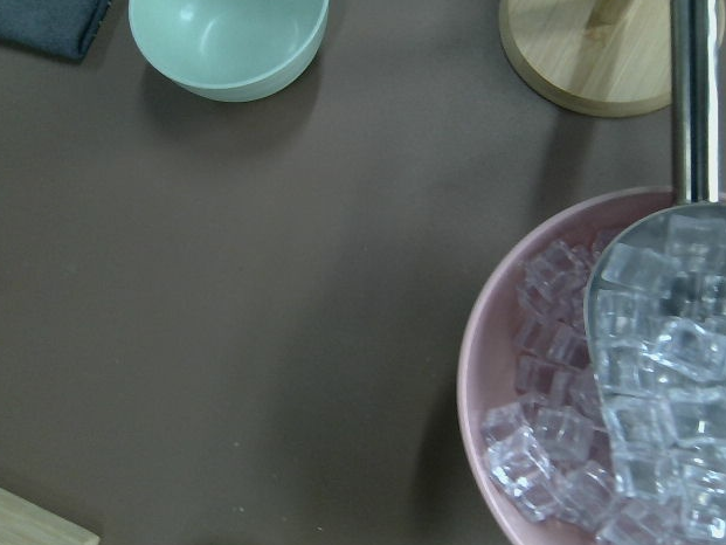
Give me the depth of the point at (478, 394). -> 0.292 meters.
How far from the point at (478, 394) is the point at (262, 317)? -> 0.156 meters.
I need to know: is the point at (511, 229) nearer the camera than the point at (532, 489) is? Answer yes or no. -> No.
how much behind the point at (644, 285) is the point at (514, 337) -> 0.063 meters.
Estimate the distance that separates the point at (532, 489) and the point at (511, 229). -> 0.166 meters.
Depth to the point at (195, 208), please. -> 0.388 meters.
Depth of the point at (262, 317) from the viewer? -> 0.368 meters.
